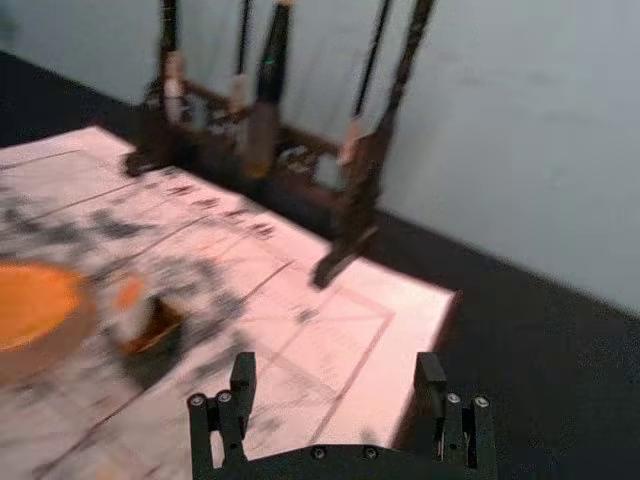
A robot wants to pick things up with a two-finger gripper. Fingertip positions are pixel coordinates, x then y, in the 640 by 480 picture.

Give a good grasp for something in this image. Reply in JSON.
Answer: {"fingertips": [[111, 300], [188, 337]]}

